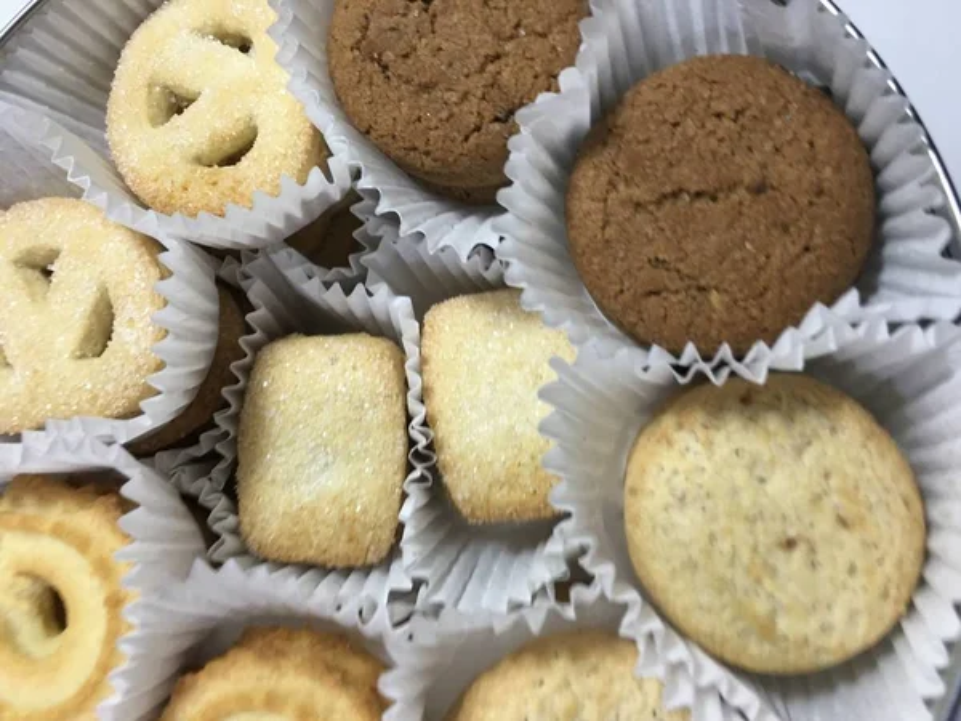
the brown cookie near (718, 204) width (real): 0.049 metres
the pale yellow cookie near (776, 523) breadth: 0.048 metres
length of the pleated paper liner near (426, 503): 0.067 metres
